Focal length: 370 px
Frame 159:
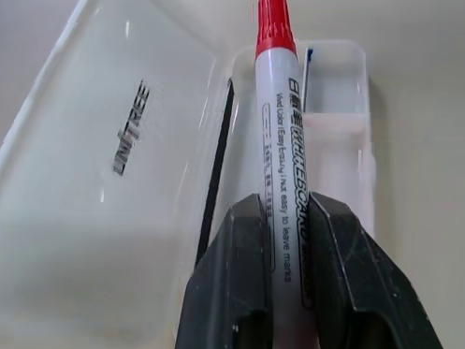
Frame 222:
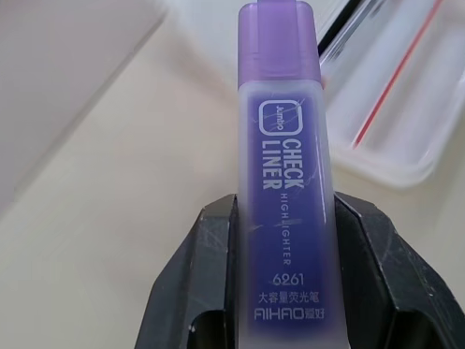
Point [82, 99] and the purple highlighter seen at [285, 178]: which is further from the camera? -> Point [82, 99]
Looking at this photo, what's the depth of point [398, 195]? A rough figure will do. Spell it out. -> Eighteen centimetres
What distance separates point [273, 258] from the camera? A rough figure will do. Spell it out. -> Eight centimetres
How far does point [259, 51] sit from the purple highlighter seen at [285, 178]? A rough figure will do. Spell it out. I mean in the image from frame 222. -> Four centimetres
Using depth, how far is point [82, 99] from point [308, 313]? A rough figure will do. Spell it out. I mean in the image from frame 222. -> Twenty-four centimetres
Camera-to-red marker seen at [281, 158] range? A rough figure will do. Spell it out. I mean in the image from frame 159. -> Nine centimetres
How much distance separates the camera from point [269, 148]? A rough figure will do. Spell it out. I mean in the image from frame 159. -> Ten centimetres
